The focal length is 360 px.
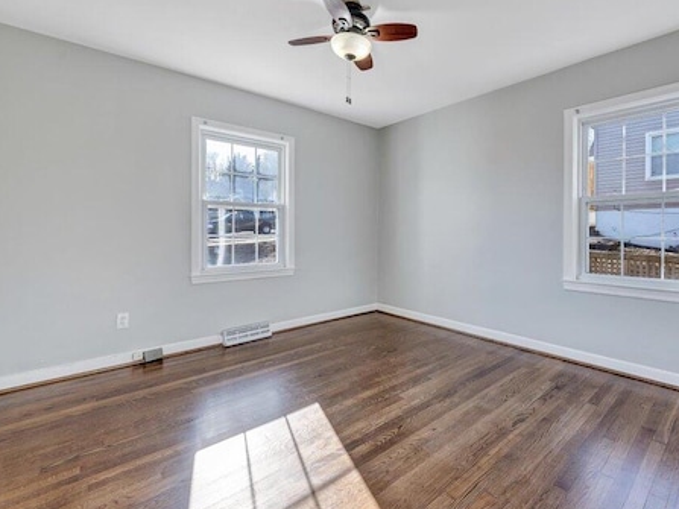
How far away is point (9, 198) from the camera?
9.34 ft

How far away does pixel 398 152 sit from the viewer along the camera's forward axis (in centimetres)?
477

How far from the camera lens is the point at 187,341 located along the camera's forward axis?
3618 mm

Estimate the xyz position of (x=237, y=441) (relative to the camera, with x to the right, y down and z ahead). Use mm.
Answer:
(-546, 1039, 2109)

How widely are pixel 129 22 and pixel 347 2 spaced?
1590mm

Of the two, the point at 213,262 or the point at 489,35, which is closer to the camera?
the point at 489,35

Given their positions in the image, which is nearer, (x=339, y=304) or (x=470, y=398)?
(x=470, y=398)

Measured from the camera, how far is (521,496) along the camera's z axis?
60.8 inches

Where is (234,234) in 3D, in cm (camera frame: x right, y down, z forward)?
(-107, -22, 393)

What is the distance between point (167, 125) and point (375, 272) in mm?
3076

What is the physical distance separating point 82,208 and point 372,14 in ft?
8.84

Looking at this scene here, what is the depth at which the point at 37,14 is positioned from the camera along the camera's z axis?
2644 millimetres

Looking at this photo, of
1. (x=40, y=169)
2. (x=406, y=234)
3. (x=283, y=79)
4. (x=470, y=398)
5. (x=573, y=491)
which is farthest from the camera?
(x=406, y=234)

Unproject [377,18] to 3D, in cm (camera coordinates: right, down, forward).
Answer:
(28, -165, 244)

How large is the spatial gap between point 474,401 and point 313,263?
2602mm

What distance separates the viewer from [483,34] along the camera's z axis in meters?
2.54

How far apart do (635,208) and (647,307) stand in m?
0.79

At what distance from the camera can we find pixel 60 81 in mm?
2978

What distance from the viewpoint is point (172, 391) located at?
2.78m

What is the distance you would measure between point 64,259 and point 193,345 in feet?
4.18

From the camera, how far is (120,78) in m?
3.21

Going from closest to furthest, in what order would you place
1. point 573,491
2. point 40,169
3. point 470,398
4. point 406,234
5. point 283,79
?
point 573,491 → point 470,398 → point 40,169 → point 283,79 → point 406,234

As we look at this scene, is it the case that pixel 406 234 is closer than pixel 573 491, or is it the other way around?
pixel 573 491
